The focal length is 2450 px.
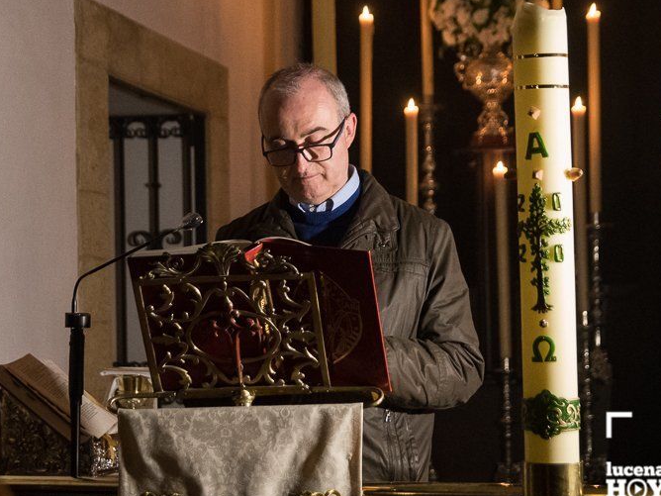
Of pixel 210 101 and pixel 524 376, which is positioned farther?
pixel 210 101

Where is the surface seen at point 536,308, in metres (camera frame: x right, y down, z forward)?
(0.20, 0.06, 2.33)

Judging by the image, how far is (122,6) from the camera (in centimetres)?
789

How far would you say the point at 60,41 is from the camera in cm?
699

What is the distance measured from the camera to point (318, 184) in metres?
4.47

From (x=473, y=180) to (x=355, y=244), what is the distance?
247 inches

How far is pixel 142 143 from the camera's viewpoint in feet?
35.0

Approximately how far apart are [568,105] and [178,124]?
747cm

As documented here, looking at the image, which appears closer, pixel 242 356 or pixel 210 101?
pixel 242 356

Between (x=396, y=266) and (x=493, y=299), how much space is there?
5.45 m

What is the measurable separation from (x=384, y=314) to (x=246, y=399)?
1371 mm

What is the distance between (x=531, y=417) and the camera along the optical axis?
234 centimetres

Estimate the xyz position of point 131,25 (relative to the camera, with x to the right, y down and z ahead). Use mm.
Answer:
(-648, -724, 7959)

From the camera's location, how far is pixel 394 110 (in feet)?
36.2

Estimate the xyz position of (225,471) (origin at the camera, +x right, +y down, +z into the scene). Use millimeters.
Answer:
(-128, 272, 2980)

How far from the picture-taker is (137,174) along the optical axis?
428 inches

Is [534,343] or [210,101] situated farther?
[210,101]

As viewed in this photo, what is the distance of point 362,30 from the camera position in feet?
26.2

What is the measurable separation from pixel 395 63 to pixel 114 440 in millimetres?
6929

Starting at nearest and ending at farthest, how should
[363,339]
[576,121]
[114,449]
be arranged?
[363,339], [114,449], [576,121]

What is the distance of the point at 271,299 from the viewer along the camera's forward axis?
118 inches

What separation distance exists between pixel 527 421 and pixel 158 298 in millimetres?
815

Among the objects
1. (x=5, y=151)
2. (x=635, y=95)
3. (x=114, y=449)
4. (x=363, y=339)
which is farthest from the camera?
(x=635, y=95)
